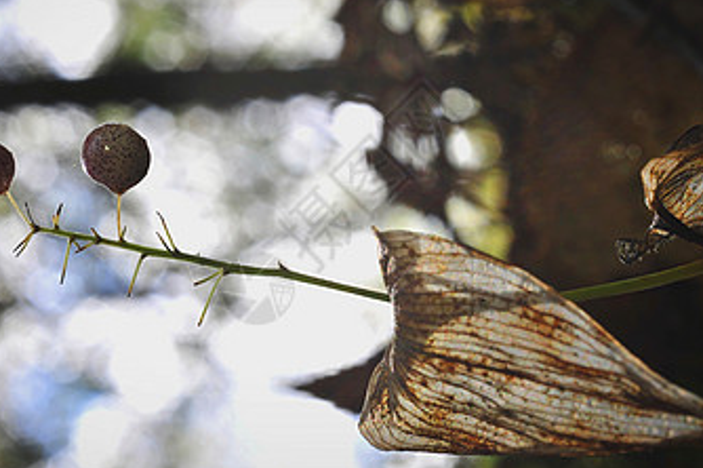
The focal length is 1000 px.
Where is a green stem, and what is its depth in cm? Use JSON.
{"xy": [211, 264], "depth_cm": 9.1}
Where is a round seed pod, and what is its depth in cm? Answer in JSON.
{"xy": [116, 157], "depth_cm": 9.0}
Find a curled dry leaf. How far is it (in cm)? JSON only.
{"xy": [512, 367], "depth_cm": 8.2}
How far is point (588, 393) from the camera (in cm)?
8.0
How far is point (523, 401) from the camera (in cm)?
8.3
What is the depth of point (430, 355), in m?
0.08
